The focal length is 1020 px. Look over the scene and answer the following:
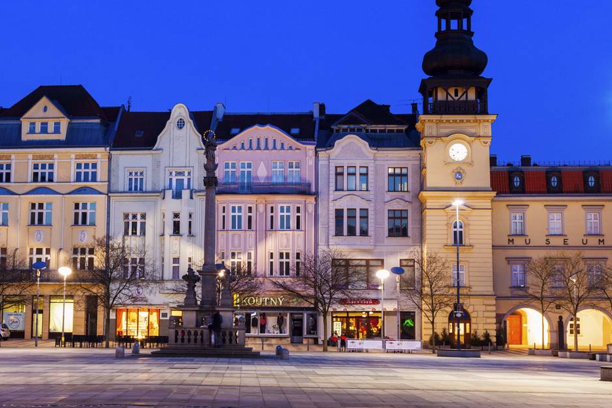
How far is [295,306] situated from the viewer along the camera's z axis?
7338 centimetres

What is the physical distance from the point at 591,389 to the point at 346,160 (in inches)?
1867

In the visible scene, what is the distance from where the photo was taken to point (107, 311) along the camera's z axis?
222 ft

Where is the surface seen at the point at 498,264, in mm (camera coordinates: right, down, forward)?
(14144, 4408, 75929)

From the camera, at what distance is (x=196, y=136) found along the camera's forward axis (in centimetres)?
7584

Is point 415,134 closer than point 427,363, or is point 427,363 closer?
point 427,363

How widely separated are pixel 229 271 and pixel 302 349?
8.83 metres

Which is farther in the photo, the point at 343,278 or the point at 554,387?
the point at 343,278

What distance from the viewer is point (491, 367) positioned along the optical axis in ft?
143

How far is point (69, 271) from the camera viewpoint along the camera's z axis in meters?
65.3

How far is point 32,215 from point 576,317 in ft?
131

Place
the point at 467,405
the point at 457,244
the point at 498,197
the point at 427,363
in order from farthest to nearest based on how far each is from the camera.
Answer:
the point at 498,197 → the point at 457,244 → the point at 427,363 → the point at 467,405

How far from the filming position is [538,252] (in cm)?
7600

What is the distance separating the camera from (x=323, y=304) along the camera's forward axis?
67.6 m

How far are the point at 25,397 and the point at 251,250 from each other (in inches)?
2090

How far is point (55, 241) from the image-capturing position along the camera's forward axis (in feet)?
248

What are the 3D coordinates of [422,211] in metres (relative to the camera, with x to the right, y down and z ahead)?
(8.50, 0.52, 75.29)

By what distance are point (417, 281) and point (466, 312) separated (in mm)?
4237

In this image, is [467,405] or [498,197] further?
[498,197]

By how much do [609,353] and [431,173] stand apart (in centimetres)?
2517

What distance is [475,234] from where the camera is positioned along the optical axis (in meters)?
73.1

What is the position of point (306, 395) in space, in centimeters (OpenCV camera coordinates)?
(2, 449, 2407)

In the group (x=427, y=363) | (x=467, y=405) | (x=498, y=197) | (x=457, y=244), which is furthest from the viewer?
(x=498, y=197)
